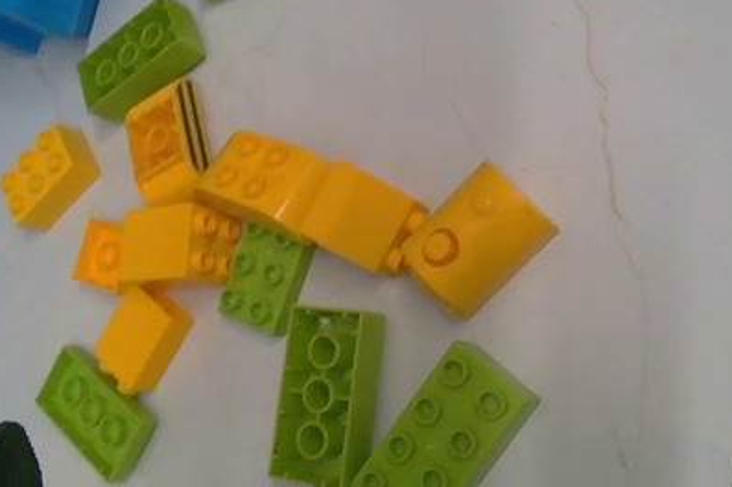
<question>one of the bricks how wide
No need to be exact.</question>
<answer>4 cm</answer>
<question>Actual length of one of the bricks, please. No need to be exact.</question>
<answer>6 cm</answer>
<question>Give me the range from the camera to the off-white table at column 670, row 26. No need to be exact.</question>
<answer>26 cm</answer>
